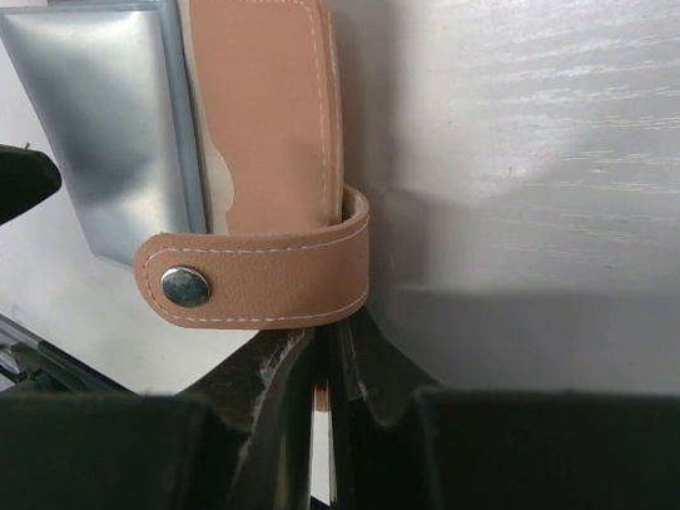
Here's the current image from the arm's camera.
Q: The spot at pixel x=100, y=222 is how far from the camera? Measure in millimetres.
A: 185 millimetres
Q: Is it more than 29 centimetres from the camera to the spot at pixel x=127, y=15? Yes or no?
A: No
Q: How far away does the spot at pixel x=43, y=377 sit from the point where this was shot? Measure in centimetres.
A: 41.9 centimetres
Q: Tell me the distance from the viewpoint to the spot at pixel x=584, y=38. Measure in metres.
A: 0.087 metres
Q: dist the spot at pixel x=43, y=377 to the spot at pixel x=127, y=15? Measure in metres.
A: 0.360 metres
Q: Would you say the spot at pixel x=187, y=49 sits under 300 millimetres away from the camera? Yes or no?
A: Yes
